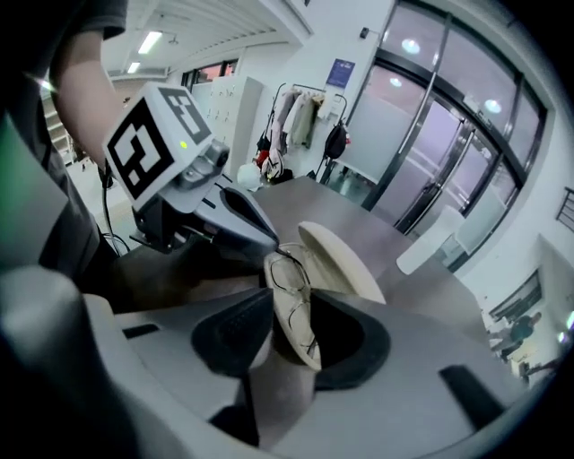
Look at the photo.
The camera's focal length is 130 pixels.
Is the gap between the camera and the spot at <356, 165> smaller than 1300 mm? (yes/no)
no
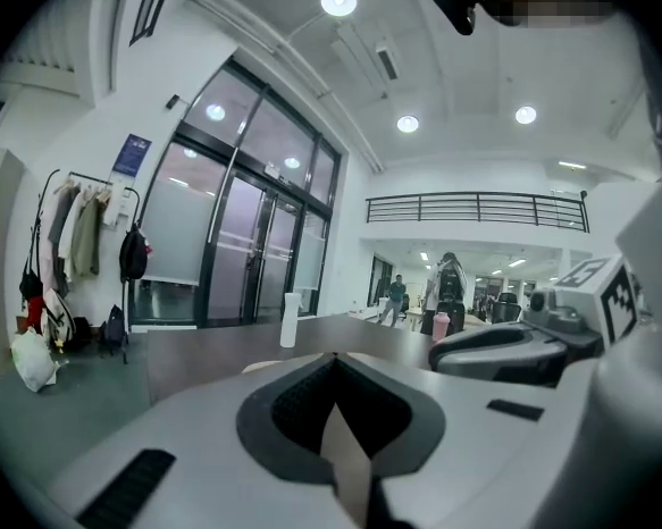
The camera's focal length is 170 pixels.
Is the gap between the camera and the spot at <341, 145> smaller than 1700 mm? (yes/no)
no
